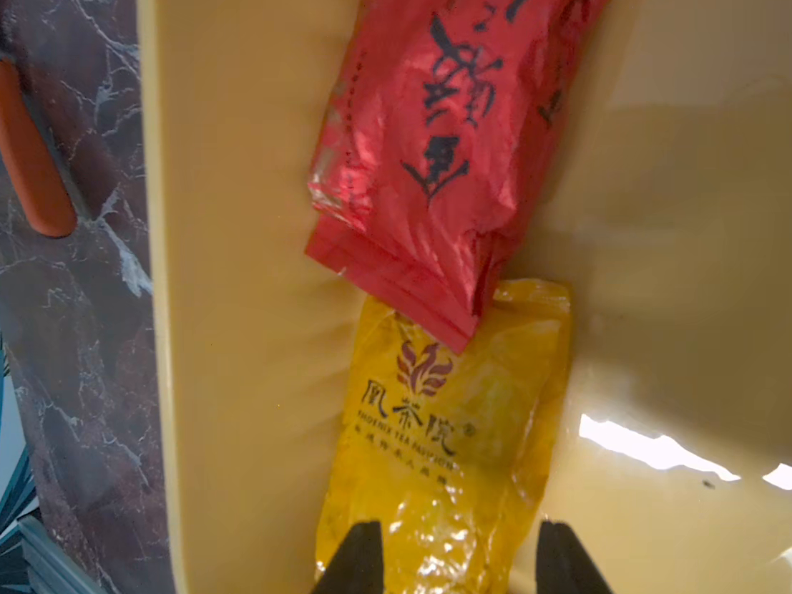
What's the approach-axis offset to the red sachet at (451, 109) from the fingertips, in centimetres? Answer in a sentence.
Projected onto the approach axis, the distance from the fingertips to the red sachet at (451, 109) comes to 3.7 centimetres.
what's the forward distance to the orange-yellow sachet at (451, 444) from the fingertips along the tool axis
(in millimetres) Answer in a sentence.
The approach depth from the fingertips to the orange-yellow sachet at (451, 444) is about 22 millimetres.
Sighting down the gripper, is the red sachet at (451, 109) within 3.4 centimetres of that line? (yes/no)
no
